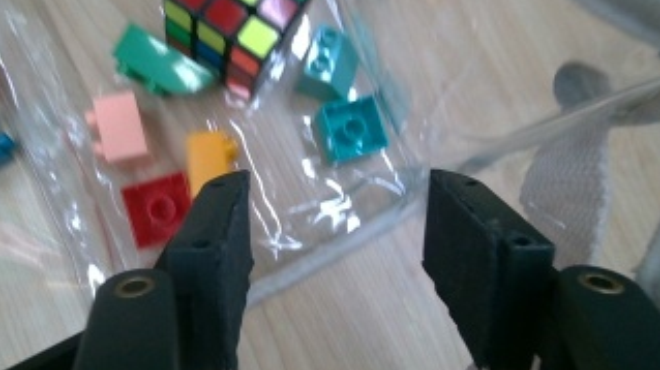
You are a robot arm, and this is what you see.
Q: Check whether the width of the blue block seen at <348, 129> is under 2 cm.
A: No.
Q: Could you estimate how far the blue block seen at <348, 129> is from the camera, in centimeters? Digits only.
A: 25.5
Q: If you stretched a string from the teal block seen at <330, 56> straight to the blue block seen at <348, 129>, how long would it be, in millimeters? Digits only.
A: 41
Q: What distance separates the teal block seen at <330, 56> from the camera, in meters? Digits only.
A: 0.244
